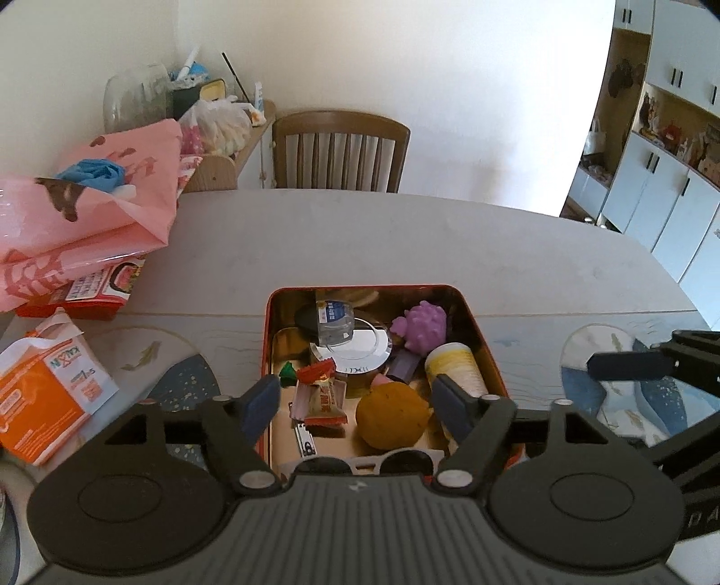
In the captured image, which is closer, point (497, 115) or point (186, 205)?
point (186, 205)

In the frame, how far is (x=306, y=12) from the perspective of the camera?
0.77m

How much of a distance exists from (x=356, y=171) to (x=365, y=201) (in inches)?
24.82

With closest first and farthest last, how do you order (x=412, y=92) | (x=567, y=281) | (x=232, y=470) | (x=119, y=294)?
(x=232, y=470), (x=119, y=294), (x=567, y=281), (x=412, y=92)

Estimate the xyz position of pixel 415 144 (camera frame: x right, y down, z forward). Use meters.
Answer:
(0.217, -0.571, 1.137)

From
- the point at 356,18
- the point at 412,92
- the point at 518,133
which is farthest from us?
the point at 518,133

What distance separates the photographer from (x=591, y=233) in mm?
604

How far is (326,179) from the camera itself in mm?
1147

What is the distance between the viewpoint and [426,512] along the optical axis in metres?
0.05

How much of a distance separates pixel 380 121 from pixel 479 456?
1.11 m

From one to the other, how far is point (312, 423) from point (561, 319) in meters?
0.35

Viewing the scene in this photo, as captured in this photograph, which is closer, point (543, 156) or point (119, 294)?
point (119, 294)

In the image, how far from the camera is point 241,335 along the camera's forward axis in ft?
1.10

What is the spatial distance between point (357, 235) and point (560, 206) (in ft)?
4.41

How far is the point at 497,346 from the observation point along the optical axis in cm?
35.4

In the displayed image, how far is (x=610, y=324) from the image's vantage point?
0.40 metres

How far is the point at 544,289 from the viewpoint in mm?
440

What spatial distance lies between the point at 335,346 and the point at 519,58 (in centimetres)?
126.2

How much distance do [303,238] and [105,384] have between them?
1.066ft

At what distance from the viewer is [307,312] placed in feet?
1.01

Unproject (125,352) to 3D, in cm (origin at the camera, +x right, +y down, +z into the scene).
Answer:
(-24.8, 5.6, 29.9)

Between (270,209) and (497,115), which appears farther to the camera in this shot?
(497,115)

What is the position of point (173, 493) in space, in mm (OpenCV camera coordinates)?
(-35, 37, 49)
